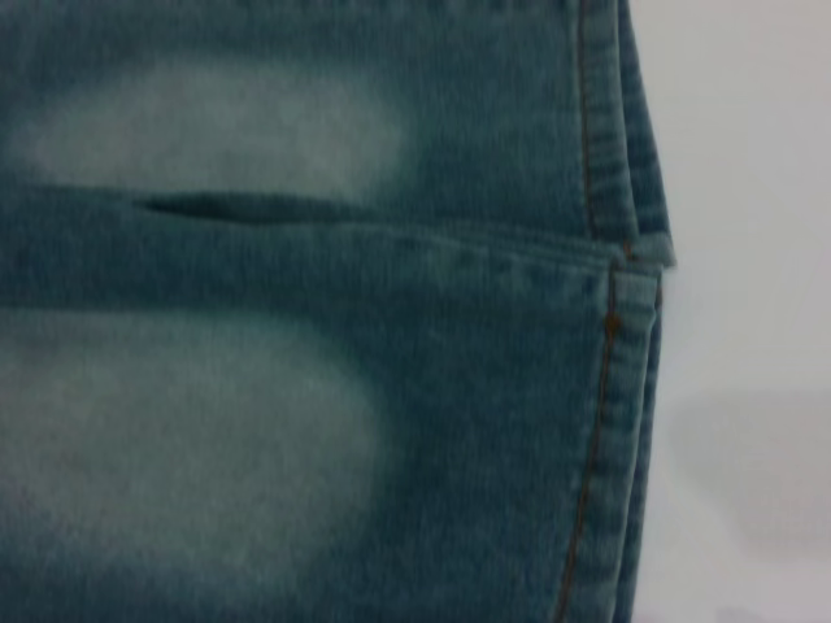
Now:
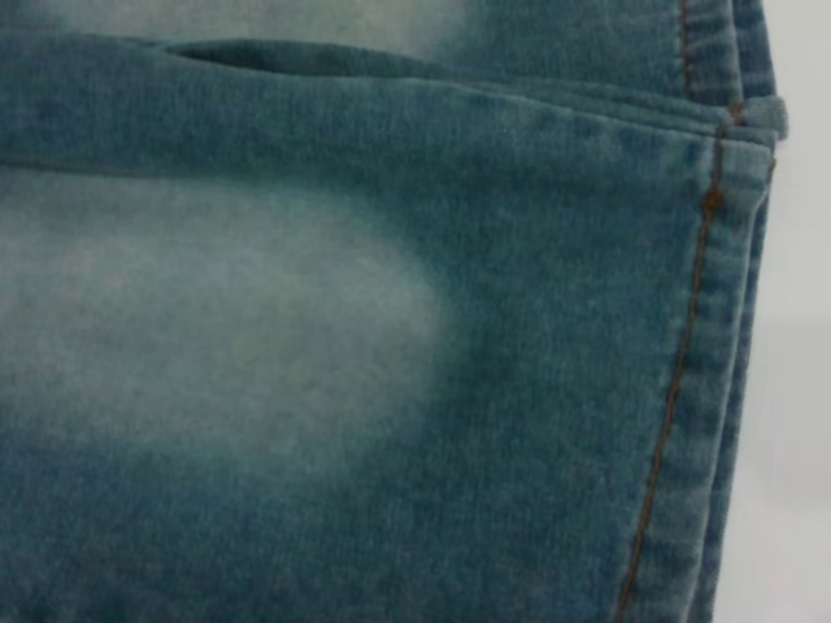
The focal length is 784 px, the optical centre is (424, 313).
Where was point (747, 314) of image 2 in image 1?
[646, 421]
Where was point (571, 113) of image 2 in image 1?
[487, 252]
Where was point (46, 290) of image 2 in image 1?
[19, 417]
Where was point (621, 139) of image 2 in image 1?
[529, 274]
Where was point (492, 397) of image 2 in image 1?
[425, 505]
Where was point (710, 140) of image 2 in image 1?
[605, 274]
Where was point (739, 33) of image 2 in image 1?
[634, 174]
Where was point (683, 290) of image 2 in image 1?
[591, 400]
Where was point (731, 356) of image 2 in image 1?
[633, 460]
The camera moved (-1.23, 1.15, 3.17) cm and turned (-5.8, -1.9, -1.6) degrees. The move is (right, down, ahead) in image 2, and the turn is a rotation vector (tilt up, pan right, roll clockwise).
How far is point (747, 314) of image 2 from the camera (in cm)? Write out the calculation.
Match in image 1: (646, 421)
Lens distortion: small
Without the rotation = (646, 421) rotated by (5.8, 1.9, 1.6) degrees = (670, 348)
Disparity in x = 670 - 747 = -77 px
Pixels from centre = 670 - 424 = 246 px
Depth = (focal length · move right - pixels from centre · move ahead) / disparity = (784 · (-1.23) - 246 · 3.17) / (-77) = (-964.32 - 779.82) / (-77) = -1744.14 / (-77) = 22.7 cm
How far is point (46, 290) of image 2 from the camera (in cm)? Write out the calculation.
Match in image 1: (19, 417)
Lens distortion: small
Without the rotation = (19, 417) rotated by (5.8, 1.9, 1.6) degrees = (53, 325)
Disparity in y = 325 - 290 = 35 px
Pixels from centre = 325 - 313 = 12 px
Depth = (focal length · move down - pixels from centre · move ahead) / disparity = (784 · 1.15 - 12 · 3.17) / 35 = (901.6 - 38.04) / 35 = 863.56 / 35 = 24.7 cm
